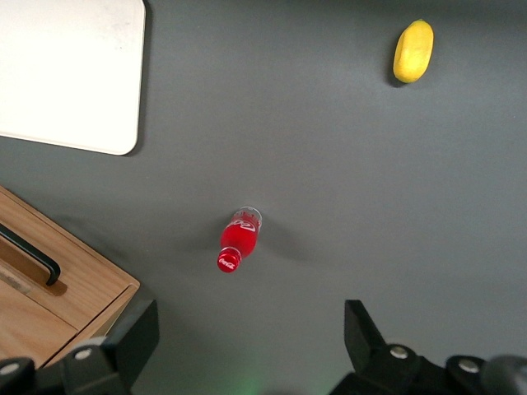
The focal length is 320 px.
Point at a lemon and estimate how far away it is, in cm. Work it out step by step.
Location: (412, 51)
Opposite edges: (395, 47), (430, 56)
Span in the image = √((430 − 395)² + (56 − 47)²) = 36 px
Physical span ≈ 5.3 cm
Depth = focal length × physical span ÷ span in the image = 320 × 5.3 ÷ 36 = 47.1 cm
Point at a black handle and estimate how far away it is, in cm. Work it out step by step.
Location: (39, 257)
Opposite edges: (9, 228), (57, 280)
Span in the image = √((57 − 9)² + (280 − 228)²) = 71 px
Physical span ≈ 11.0 cm
Depth = focal length × physical span ÷ span in the image = 320 × 11.0 ÷ 71 = 49.6 cm
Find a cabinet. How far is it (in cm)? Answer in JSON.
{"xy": [74, 284], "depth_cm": 51.3}
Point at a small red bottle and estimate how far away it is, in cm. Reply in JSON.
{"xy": [237, 242], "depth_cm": 44.0}
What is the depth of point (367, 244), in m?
0.580
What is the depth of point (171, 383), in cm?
67.1
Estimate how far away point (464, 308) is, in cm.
59.8
